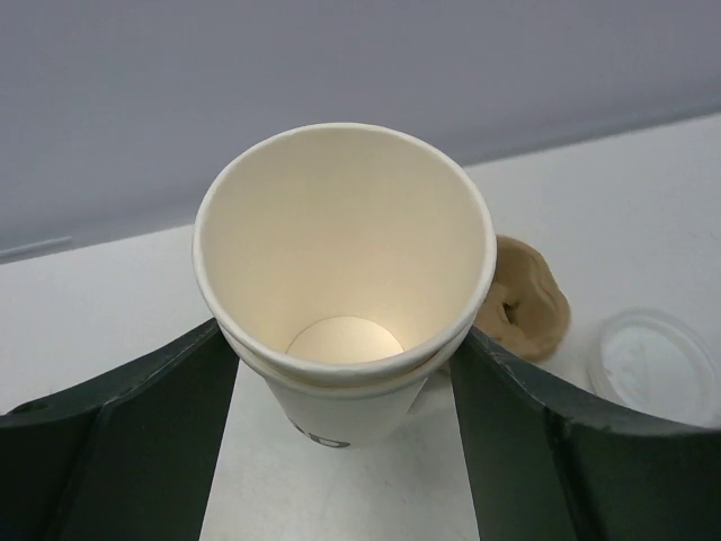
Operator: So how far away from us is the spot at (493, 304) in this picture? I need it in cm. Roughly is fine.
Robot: 37 centimeters, roughly.
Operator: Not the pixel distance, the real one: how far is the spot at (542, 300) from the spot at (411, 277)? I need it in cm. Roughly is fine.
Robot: About 19 centimeters, straight-line.
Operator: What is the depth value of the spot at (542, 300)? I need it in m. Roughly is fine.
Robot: Depth: 0.33 meters.
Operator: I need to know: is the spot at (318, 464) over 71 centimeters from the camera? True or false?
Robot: False
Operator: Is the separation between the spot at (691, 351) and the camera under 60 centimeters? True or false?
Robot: True
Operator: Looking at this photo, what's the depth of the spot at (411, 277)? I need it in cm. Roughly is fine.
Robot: It's about 17 centimeters away.
